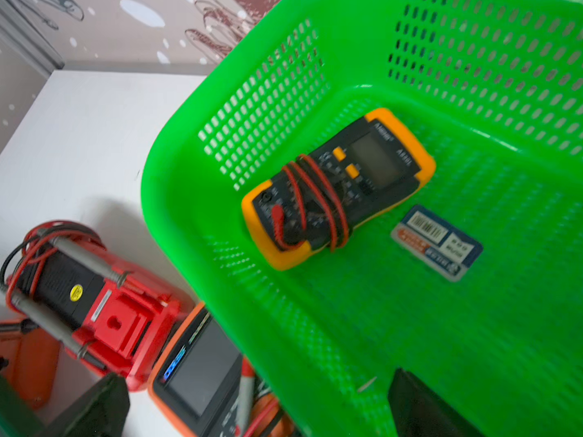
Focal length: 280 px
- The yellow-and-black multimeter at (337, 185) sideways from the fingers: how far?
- right 59 millimetres
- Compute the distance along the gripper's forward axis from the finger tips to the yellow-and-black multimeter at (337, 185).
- 135 millimetres
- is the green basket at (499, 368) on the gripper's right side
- yes
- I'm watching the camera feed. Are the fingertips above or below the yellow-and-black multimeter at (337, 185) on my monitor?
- below
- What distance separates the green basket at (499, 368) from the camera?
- 177 millimetres
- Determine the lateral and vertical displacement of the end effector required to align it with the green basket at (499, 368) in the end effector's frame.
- right 155 millimetres / down 67 millimetres
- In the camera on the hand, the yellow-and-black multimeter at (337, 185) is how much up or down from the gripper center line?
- up 23 millimetres
